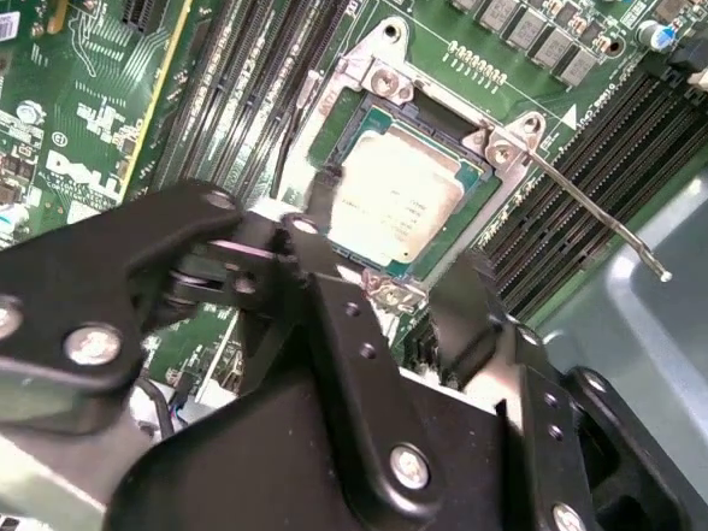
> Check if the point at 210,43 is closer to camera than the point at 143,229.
No.
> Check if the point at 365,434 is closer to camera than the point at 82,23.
Yes.
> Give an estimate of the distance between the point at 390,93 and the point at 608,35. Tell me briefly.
Close to 0.069 m.
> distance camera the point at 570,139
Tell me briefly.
I'd say 0.162 m.
